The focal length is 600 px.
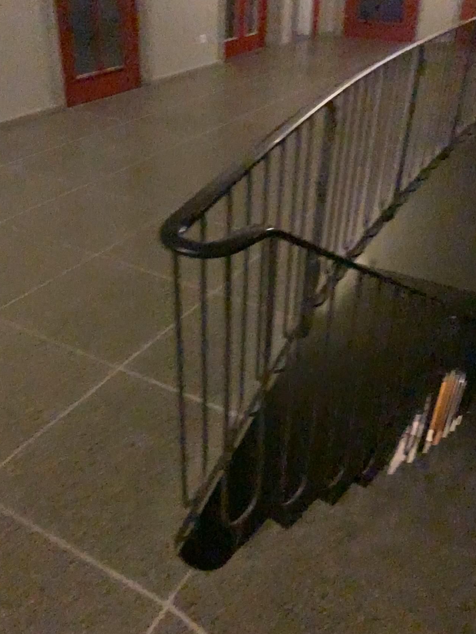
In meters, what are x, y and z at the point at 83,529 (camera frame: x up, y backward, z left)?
(-0.57, -1.62, 0.42)

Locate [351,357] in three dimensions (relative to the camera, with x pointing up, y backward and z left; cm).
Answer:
(-12, -179, -34)

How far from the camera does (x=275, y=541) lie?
63.8 inches

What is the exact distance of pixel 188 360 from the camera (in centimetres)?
225

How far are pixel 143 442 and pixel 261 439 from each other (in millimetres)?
385

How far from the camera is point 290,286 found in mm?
2212

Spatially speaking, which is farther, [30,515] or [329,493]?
[329,493]

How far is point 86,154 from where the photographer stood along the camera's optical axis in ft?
14.2

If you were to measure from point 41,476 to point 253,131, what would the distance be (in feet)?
12.1

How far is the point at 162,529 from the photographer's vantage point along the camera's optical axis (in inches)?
64.1

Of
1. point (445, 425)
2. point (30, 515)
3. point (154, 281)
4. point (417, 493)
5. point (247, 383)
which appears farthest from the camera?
point (445, 425)

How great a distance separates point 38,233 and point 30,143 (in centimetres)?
167

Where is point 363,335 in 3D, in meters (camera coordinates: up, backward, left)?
(-0.06, -1.85, -0.39)

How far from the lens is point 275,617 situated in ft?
4.66

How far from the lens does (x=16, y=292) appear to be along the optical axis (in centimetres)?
266

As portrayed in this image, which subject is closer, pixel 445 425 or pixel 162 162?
pixel 445 425

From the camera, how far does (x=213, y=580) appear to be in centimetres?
150

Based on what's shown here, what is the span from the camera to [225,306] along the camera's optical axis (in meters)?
2.18

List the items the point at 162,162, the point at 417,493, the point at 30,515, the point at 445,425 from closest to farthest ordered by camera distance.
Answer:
the point at 30,515
the point at 417,493
the point at 445,425
the point at 162,162

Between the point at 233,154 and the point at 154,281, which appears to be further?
the point at 233,154

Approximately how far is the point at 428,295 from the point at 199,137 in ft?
9.57

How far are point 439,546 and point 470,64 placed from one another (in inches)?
144

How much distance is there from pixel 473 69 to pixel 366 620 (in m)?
4.04
